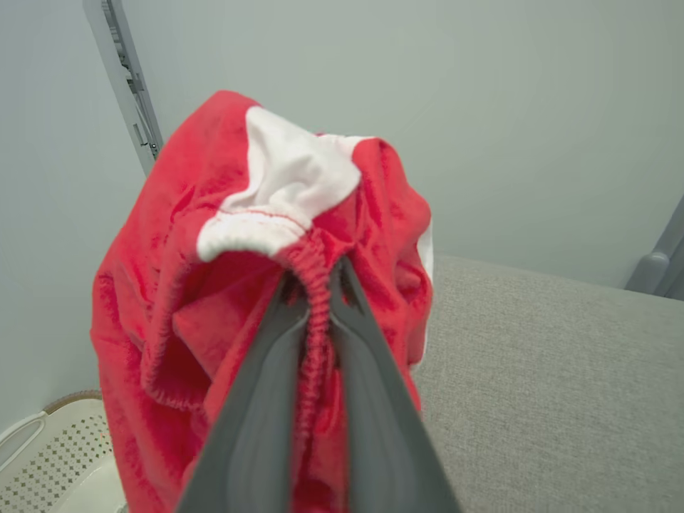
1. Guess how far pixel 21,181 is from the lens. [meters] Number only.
0.384
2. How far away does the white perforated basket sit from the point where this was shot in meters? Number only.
0.458
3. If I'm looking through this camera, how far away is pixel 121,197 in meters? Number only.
0.519
